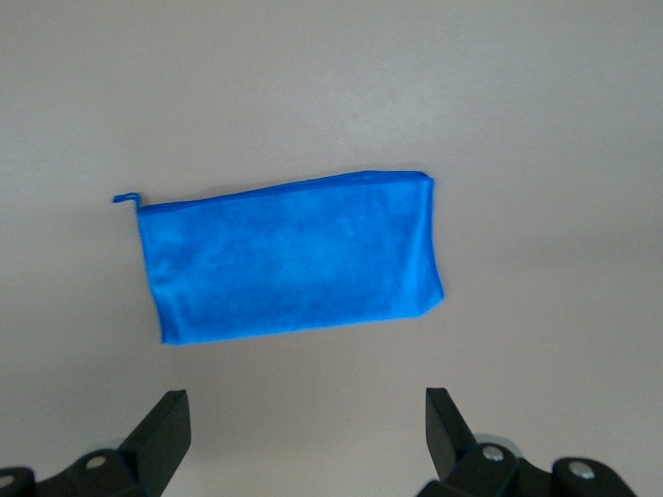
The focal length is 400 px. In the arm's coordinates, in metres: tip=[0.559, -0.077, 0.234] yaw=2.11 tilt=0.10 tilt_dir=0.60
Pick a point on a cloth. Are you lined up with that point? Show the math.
Cloth: at (333, 251)
Spot straight below the gripper: (319, 259)
Error right in the picture ≈ 0.014 m
Error up in the picture ≈ 0.008 m
Picture right, in the arm's axes = (cos(yaw), sin(yaw)) = (cos(2.11), sin(2.11)) = (-0.513, 0.858)
Picture up, in the arm's axes = (-sin(yaw), cos(yaw)) = (-0.858, -0.513)
Move = error right × picture right + error up × picture up = 0.014 × (-0.513, 0.858) + 0.008 × (-0.858, -0.513) = (-0.014, 0.008) m
New position = tip + move = (0.559, -0.077) + (-0.014, 0.008) = (0.545, -0.069) m
Length of the move = √((-0.014)² + 0.008²) = 0.016 m
Lined up (within 0.02 m)? 0.016 < 0.02, so yes
